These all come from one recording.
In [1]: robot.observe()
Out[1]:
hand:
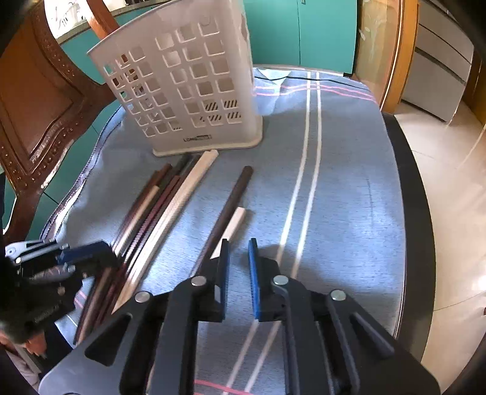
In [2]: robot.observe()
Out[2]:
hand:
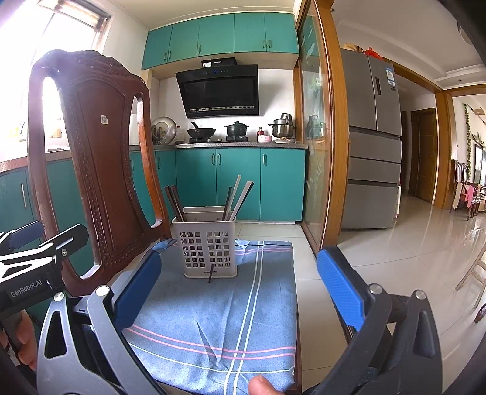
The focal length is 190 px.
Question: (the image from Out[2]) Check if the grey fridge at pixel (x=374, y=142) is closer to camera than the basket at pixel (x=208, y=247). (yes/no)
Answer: No

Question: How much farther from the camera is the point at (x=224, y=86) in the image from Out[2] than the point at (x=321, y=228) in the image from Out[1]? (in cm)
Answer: 166.9 cm

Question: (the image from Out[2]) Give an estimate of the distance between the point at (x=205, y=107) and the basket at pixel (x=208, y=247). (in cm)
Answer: Around 201.6 cm

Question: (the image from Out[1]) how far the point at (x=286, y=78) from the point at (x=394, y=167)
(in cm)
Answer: Around 19.4 cm

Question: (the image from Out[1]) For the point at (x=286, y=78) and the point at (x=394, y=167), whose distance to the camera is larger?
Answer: The point at (x=286, y=78)

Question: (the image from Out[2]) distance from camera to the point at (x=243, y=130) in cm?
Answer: Around 191.0 cm

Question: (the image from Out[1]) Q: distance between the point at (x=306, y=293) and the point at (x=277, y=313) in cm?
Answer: Around 1.5 cm

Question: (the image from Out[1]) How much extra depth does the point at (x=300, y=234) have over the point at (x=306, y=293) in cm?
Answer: Around 6.4 cm

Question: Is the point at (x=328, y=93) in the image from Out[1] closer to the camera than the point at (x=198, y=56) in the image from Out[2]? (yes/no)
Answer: Yes

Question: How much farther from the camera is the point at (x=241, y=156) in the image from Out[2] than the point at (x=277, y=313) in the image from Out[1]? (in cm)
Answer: 165.0 cm

